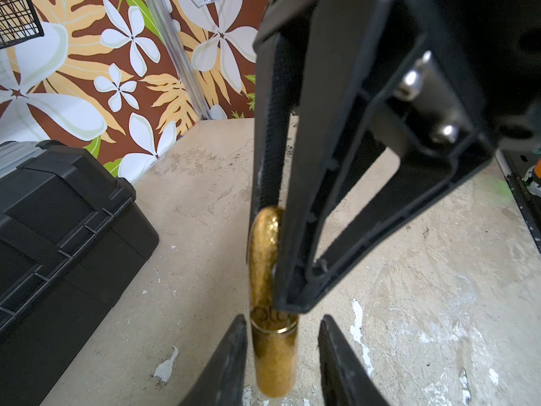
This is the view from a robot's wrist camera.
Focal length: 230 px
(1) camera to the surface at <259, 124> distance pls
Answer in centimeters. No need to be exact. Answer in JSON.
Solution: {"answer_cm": 8}
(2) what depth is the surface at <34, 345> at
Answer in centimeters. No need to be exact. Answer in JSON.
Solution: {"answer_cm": 25}
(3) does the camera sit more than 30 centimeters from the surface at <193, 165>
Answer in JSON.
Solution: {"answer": true}
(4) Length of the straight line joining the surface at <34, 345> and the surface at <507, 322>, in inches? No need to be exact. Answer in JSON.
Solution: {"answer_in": 19}
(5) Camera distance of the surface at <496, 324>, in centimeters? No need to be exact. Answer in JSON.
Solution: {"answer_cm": 21}
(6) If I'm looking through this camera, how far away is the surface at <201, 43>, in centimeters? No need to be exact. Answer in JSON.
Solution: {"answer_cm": 65}
